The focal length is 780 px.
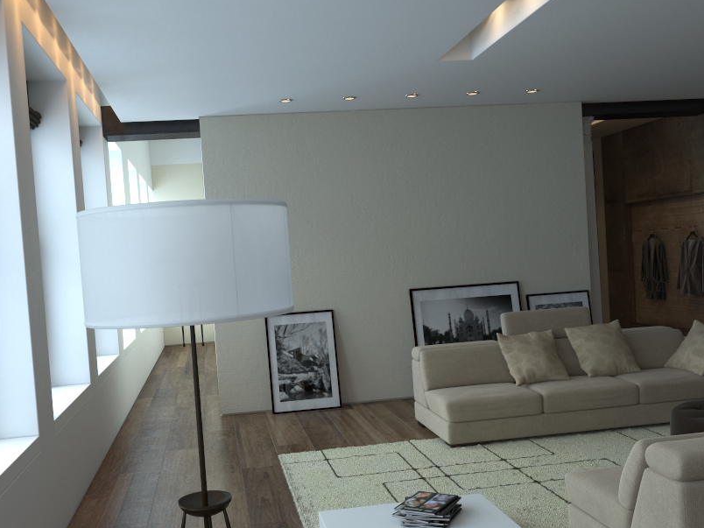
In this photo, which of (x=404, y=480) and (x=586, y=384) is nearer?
(x=404, y=480)

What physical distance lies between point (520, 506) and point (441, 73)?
3.69m

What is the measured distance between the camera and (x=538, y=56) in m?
6.27

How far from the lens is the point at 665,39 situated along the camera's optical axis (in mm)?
6049

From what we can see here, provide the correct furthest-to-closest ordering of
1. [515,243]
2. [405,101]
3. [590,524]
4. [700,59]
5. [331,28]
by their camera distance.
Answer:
[515,243], [405,101], [700,59], [331,28], [590,524]

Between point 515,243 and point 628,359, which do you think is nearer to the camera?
point 628,359

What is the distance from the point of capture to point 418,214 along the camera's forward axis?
8096mm

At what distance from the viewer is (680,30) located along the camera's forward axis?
5.79 metres

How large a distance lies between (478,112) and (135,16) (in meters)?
4.51

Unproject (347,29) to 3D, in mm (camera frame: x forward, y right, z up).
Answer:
(5109, -34, 1525)

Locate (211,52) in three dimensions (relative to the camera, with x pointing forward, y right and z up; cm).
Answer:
(540, -97, 147)

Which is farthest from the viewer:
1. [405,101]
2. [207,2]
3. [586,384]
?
[405,101]

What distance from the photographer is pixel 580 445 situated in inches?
227

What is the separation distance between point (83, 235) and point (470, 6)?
3.25 meters

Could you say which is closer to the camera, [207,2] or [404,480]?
[207,2]

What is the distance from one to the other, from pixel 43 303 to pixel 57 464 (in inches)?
37.5

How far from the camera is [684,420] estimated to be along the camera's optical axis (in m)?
4.99

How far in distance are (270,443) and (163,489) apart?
1.31 meters

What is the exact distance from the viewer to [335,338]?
794 cm

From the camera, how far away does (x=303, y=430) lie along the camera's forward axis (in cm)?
686

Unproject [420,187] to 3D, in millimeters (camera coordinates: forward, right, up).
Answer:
(8103, 708, 786)

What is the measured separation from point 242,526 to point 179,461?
1.74 m

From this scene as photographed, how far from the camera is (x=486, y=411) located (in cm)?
591
